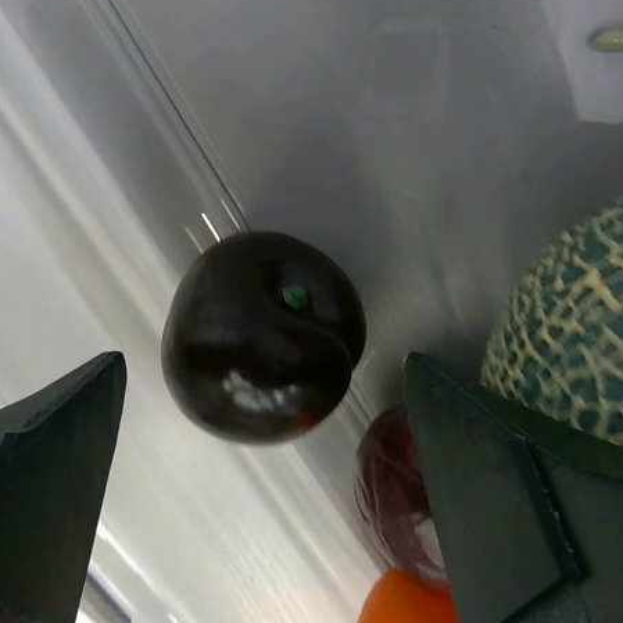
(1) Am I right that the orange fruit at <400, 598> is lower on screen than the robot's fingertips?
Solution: yes
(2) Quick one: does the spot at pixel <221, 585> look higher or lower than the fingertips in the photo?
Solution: lower
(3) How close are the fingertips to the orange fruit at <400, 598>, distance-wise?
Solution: 10.9 centimetres
